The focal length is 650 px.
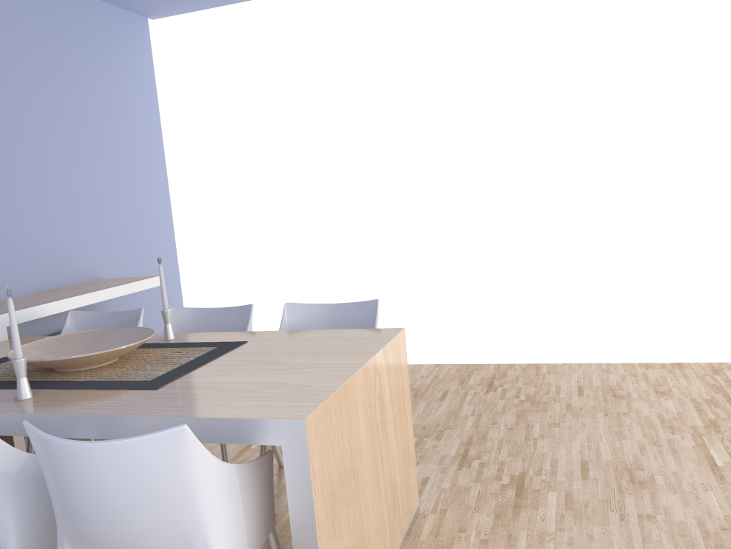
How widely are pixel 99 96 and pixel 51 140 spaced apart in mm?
580

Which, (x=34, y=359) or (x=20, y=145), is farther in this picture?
(x=20, y=145)

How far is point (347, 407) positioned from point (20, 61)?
315 centimetres

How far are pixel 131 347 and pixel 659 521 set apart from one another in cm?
195

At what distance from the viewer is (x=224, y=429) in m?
1.63

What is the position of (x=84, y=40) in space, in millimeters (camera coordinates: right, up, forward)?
(-1837, 1524, 4255)

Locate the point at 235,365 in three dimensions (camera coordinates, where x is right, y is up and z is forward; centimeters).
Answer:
(-43, -30, 215)

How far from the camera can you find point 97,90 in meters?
4.35

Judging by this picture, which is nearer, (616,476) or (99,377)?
(99,377)

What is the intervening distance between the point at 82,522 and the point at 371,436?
871 millimetres

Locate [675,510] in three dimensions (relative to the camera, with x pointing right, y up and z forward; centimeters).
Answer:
(113, -86, 238)

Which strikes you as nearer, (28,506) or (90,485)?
(90,485)

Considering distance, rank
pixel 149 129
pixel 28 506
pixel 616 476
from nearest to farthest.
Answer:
pixel 28 506 < pixel 616 476 < pixel 149 129

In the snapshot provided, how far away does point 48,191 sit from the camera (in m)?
3.90

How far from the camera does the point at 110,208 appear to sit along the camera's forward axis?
4.42 m

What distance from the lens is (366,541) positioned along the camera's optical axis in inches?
76.9

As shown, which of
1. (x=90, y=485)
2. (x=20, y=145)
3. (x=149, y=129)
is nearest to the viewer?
(x=90, y=485)

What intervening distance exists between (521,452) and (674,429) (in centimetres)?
77

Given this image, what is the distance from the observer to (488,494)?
8.61 ft

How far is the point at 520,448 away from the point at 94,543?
2070 mm

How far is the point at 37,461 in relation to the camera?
1.71 m

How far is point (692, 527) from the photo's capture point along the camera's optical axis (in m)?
2.26

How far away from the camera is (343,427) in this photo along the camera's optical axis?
181 centimetres
